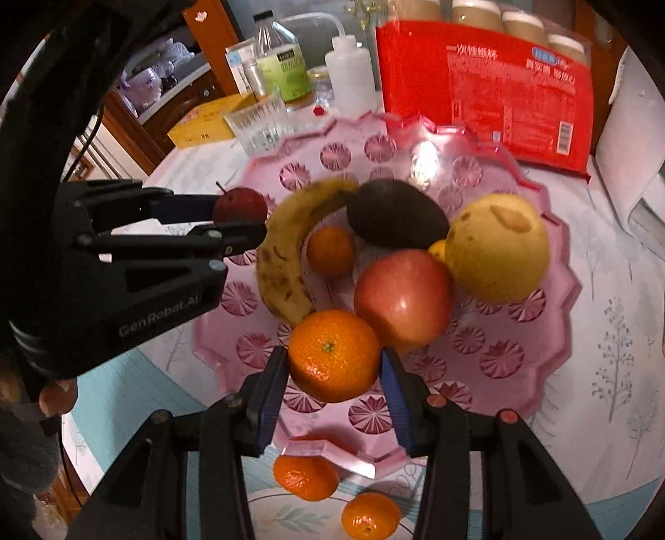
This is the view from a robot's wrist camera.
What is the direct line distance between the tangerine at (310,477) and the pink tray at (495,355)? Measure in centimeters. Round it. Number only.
14
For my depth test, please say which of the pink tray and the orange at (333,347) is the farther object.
pink tray
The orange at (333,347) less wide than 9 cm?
Yes
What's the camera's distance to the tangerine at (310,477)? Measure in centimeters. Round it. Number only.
12
